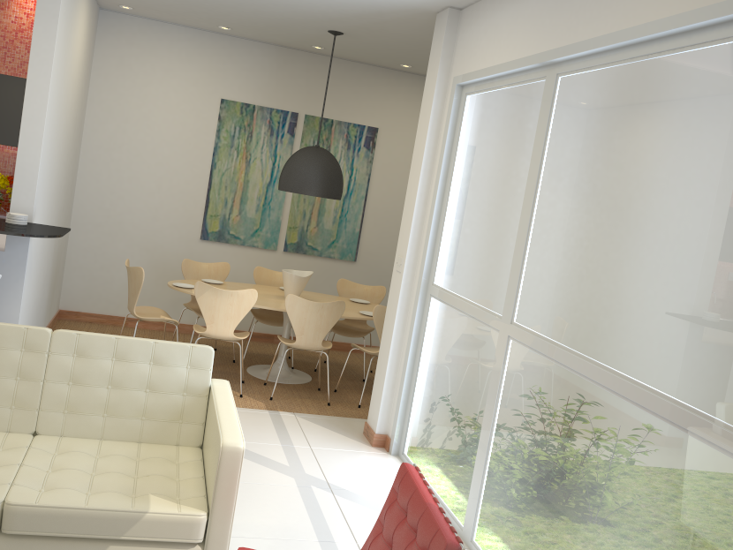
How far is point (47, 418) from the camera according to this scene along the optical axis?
146 inches

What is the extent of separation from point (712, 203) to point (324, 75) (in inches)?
241

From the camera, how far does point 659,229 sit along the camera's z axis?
3.08m

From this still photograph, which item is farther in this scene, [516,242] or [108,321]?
[108,321]

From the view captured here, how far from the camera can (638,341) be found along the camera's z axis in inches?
123

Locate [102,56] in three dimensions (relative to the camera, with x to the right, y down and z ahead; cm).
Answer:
(-266, -220, 780)

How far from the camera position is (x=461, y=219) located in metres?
5.10

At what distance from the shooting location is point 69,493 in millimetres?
3152

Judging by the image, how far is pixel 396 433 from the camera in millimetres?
5617

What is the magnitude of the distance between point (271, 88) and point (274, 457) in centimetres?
444

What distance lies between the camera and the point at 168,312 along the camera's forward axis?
833 centimetres

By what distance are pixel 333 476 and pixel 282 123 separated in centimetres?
444

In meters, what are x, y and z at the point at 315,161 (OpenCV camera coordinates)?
(-0.45, -1.01, 6.92)

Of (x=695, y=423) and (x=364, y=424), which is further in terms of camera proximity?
(x=364, y=424)

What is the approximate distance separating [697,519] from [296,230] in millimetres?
6270

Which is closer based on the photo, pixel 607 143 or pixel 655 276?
pixel 655 276

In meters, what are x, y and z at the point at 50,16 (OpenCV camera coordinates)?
(-2.21, -1.81, 5.39)

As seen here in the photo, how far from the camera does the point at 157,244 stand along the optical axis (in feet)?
26.9

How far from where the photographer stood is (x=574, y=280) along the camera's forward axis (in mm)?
3647

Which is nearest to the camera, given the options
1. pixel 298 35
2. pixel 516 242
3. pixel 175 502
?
pixel 175 502

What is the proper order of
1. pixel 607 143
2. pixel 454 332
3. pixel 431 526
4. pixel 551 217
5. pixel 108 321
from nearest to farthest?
pixel 431 526, pixel 607 143, pixel 551 217, pixel 454 332, pixel 108 321

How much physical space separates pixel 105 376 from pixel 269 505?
1.26 metres

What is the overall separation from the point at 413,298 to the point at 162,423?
2.28 meters
